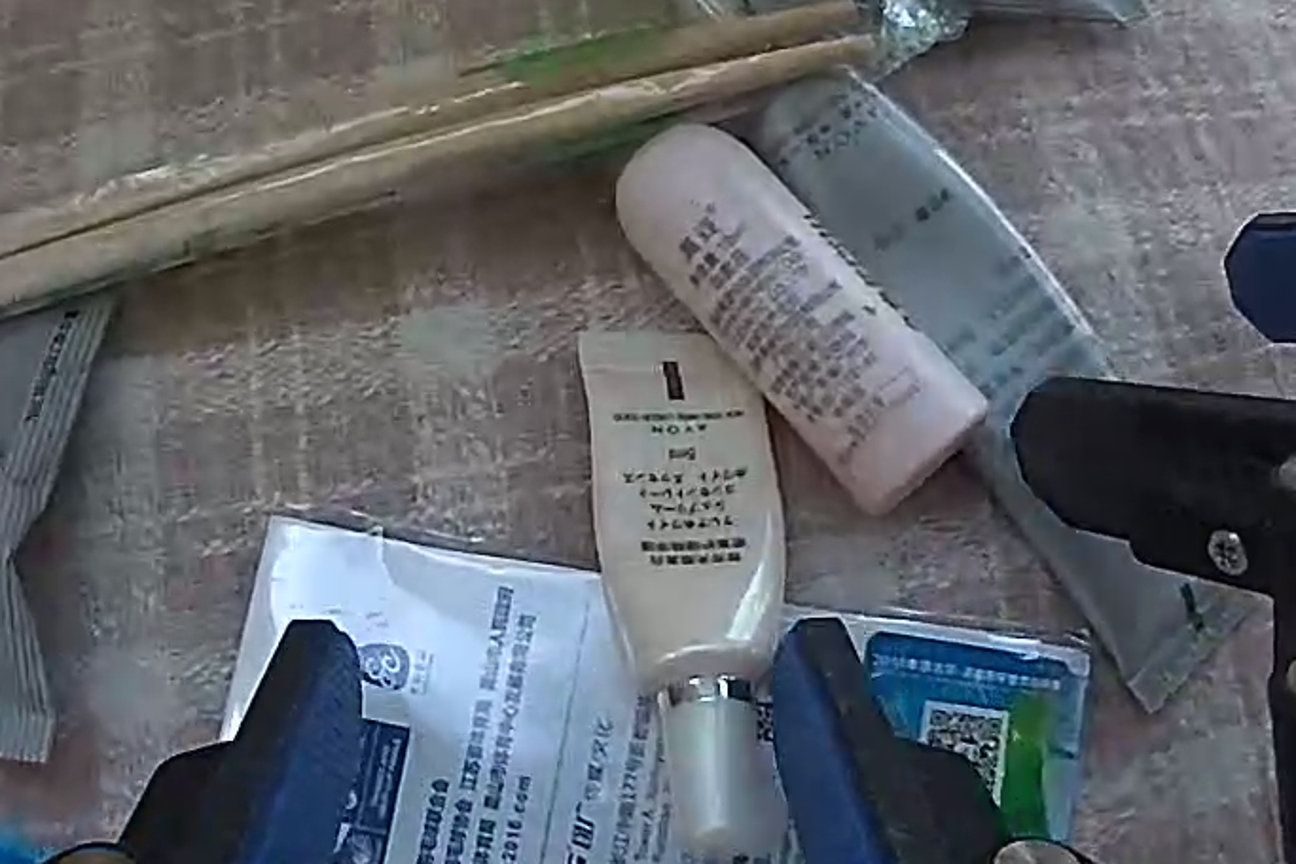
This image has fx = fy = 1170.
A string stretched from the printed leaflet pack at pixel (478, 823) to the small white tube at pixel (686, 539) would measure 4.2 cm.
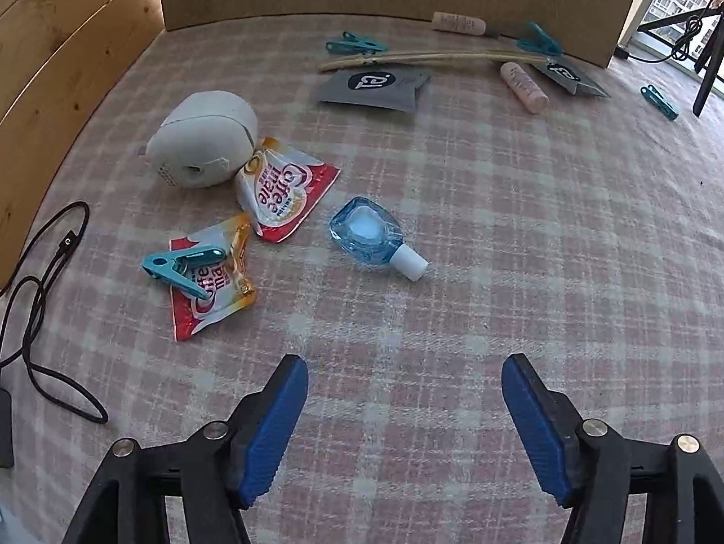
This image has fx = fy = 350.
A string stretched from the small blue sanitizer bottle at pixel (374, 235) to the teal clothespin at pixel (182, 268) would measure 11.1 cm.
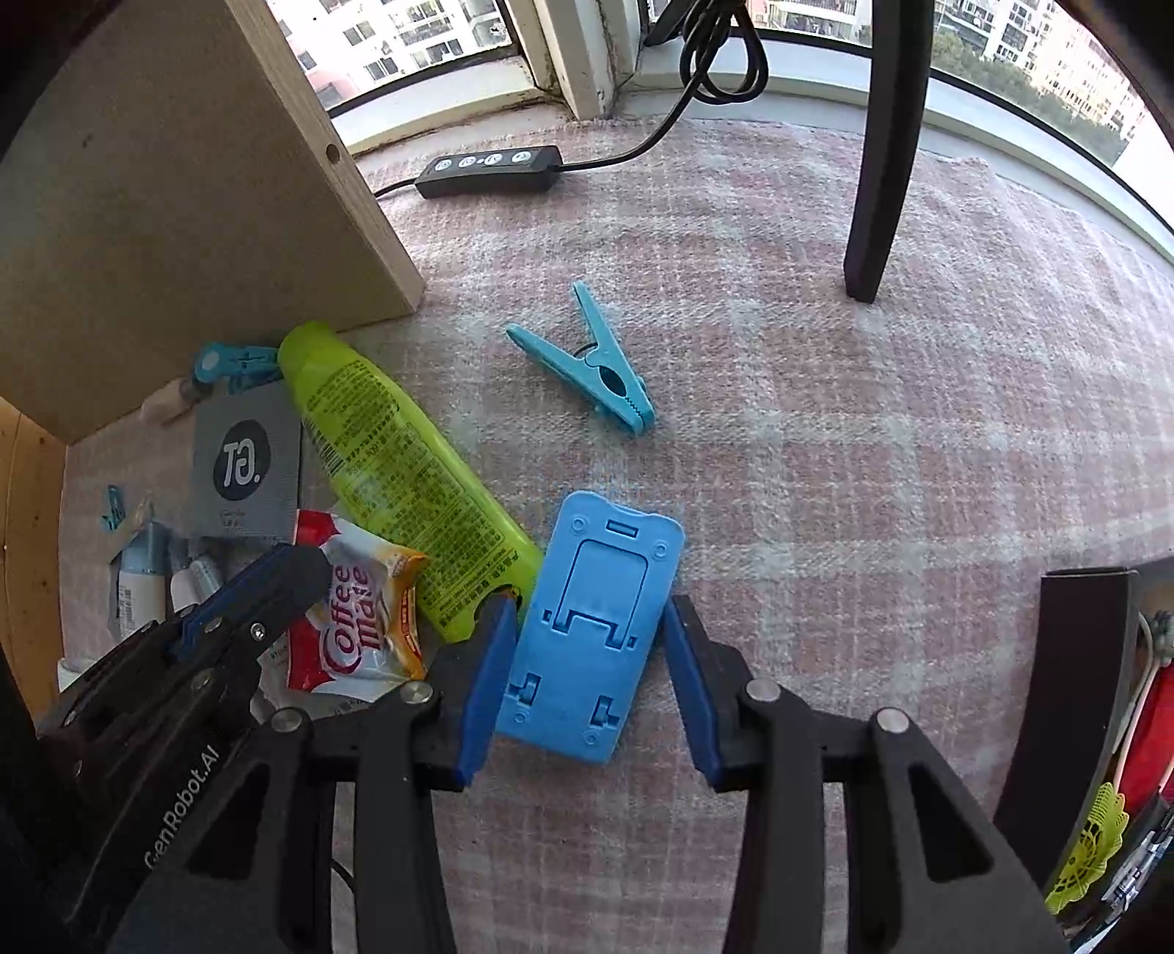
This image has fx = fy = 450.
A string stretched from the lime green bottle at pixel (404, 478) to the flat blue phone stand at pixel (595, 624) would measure 7.5 cm.
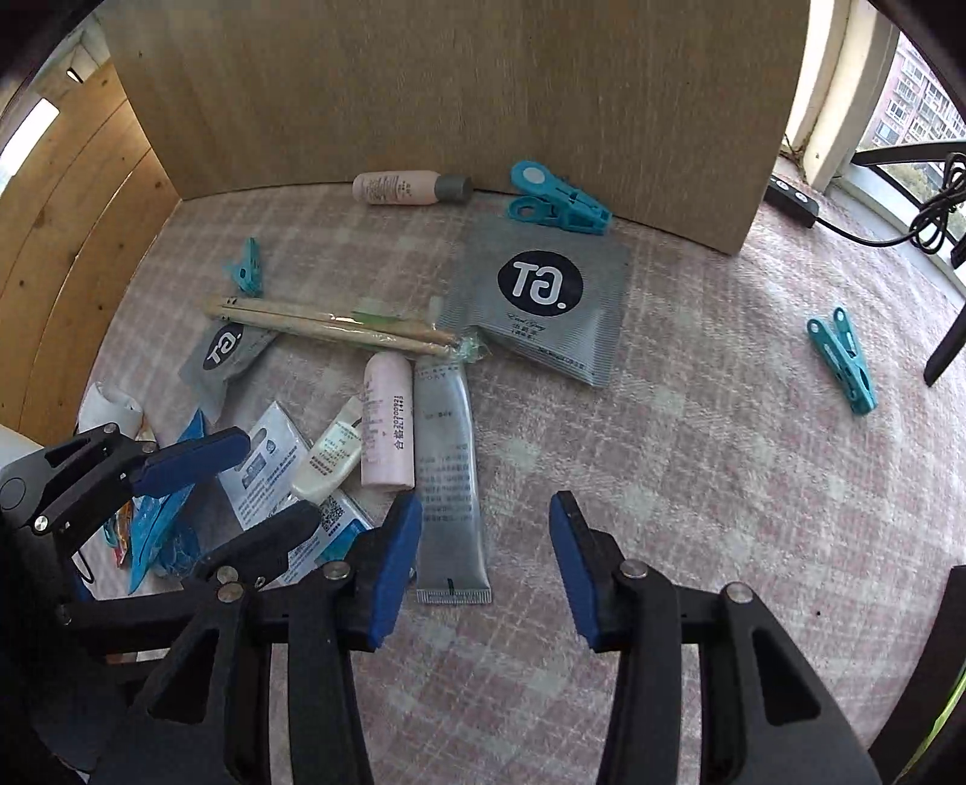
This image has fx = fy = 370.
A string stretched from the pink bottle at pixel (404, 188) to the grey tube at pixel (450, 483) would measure 15.5 cm.
